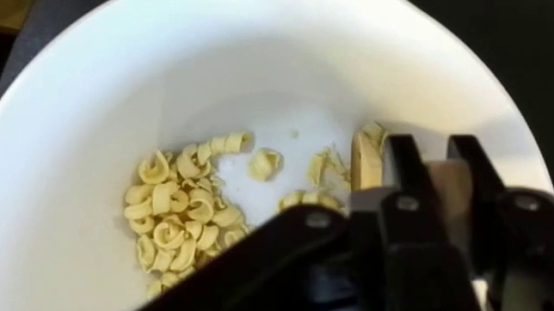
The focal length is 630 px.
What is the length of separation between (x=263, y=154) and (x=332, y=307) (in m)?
0.175

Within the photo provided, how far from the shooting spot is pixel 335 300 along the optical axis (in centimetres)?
12.3

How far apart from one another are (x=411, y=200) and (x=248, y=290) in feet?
0.133

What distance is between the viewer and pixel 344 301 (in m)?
0.124

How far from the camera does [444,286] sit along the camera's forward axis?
0.094 meters

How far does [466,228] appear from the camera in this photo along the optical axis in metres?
0.141

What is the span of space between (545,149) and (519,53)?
71mm

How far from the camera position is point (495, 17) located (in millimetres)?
429

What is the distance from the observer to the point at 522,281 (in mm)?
112

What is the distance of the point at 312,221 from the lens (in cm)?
12.2

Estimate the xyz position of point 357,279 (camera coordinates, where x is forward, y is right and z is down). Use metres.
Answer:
(0.123, 0.016, 0.024)

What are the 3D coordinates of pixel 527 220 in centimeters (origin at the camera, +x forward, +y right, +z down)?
(11.7, 4.7, 1.2)

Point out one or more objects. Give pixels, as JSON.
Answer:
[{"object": "bowl", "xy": [16, 260]}]

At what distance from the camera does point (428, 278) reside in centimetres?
9.7
